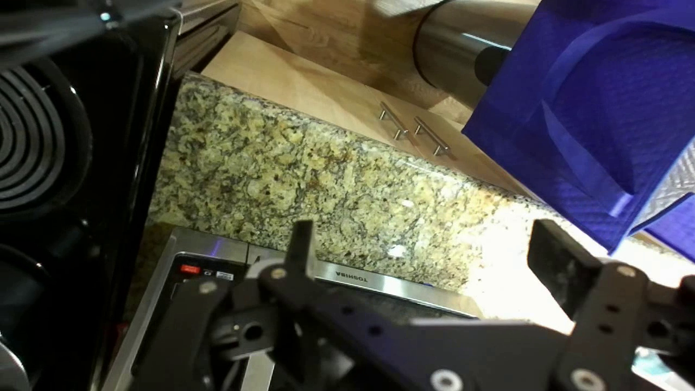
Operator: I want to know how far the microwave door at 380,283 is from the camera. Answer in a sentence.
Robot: The microwave door at 380,283 sits 59.2 centimetres from the camera.
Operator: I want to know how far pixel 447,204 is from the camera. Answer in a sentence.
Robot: Pixel 447,204 sits 60.7 centimetres from the camera.
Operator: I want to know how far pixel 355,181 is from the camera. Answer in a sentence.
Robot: Pixel 355,181 sits 56.4 centimetres from the camera.
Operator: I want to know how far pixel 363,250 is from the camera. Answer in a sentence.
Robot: Pixel 363,250 sits 62.3 centimetres from the camera.
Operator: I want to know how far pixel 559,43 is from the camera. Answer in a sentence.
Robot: Pixel 559,43 sits 61.9 centimetres from the camera.
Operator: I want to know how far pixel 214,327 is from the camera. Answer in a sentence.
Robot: Pixel 214,327 sits 9.4 centimetres from the camera.
